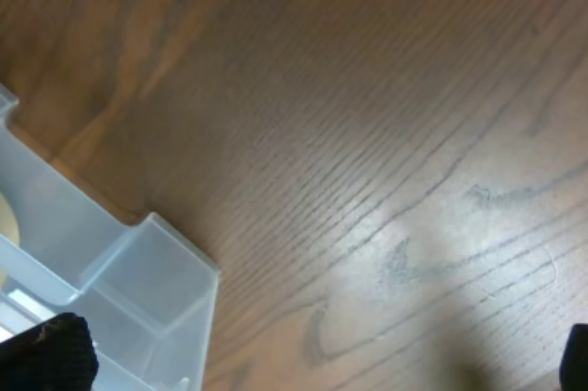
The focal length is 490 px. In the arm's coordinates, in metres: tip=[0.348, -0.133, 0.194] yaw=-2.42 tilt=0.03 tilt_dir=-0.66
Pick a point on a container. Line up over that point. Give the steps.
Container: pixel (99, 267)
Spot straight below the gripper: (325, 102)
Gap right in the picture ≈ -0.154 m
Gap up in the picture ≈ -0.118 m
Picture right, in the arm's axes = (cos(yaw), sin(yaw)) = (cos(-2.42), sin(-2.42)) = (-0.751, -0.661)
Picture up, in the arm's axes = (-sin(yaw), cos(yaw)) = (0.661, -0.751)
Move = gap right · picture right + gap up · picture up = -0.154 · (-0.751, -0.661) + (-0.118) · (0.661, -0.751) = (0.038, 0.190) m
New position = tip + move = (0.348, -0.133) + (0.038, 0.190) = (0.386, 0.057) m
Distance to move = √(0.038² + 0.190²) = 0.194 m
Lined up already (within 0.02 m)? 0.194 ≥ 0.02, so no
